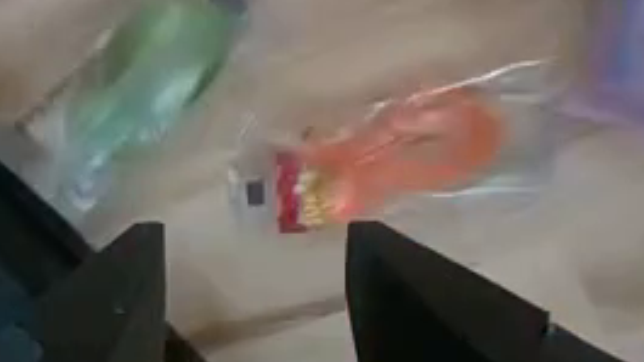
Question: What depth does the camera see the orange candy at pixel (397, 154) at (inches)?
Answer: Approx. 7.6 in.

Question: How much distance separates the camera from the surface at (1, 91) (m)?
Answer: Approx. 0.172 m.

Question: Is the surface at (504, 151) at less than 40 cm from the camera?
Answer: Yes.

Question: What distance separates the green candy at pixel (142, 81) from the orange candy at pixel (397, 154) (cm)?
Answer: Approx. 6.3 cm.

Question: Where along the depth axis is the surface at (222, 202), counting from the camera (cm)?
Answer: Approx. 20.1 cm.

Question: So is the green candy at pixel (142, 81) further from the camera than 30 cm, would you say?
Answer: No.

